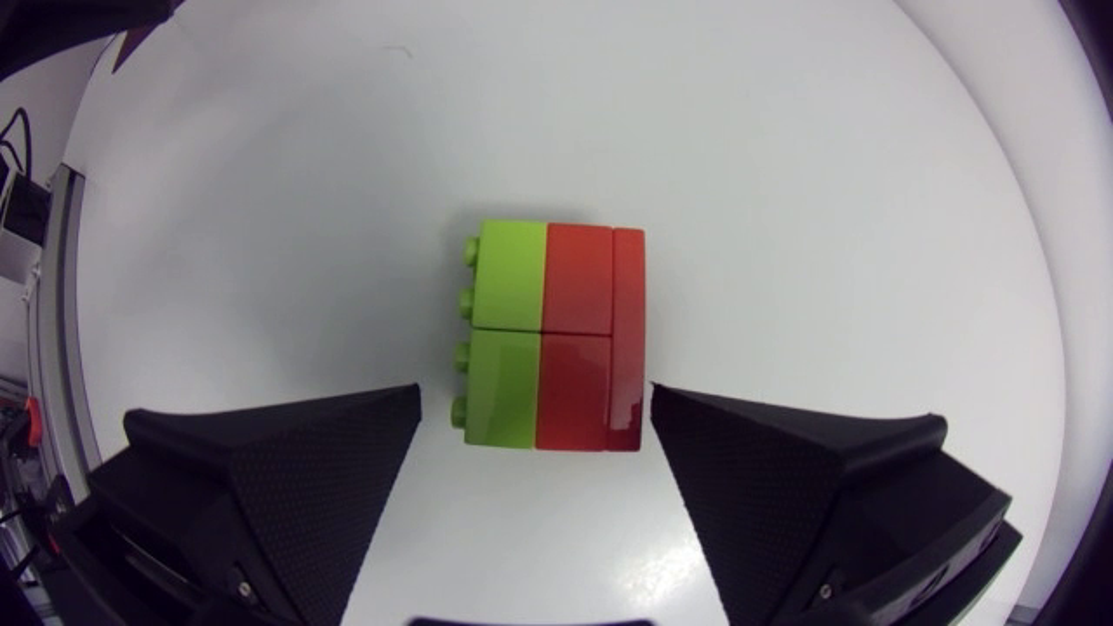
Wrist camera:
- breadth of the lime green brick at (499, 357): 19 millimeters
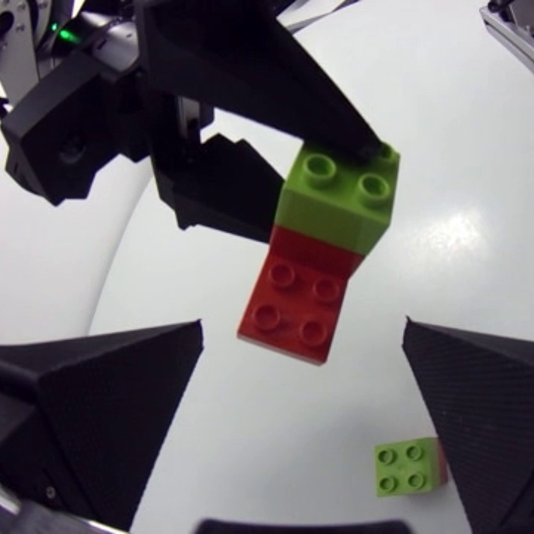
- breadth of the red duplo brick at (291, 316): 29 millimeters
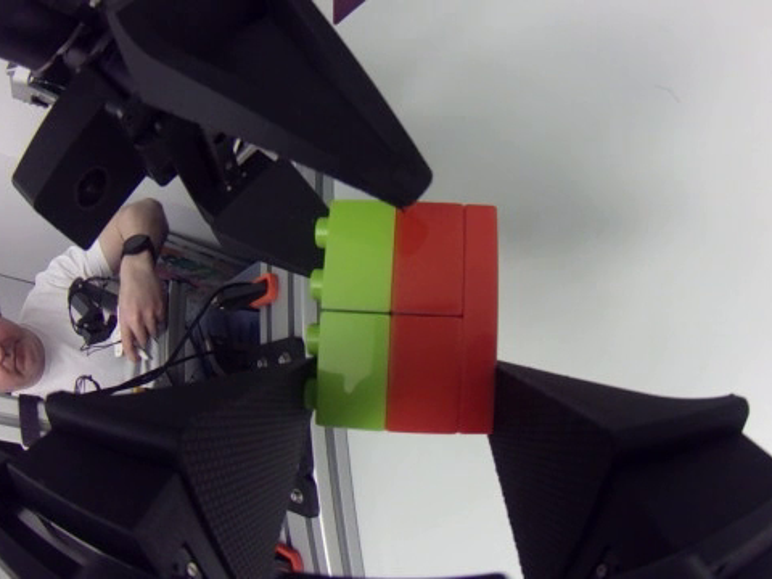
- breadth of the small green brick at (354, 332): 21 millimeters
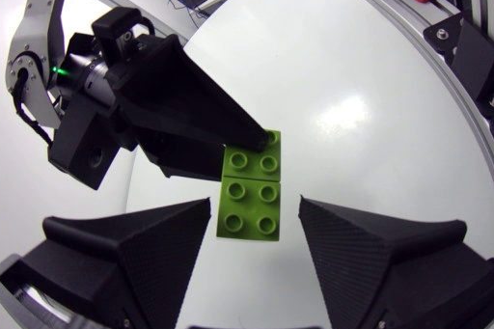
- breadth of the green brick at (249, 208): 30 millimeters
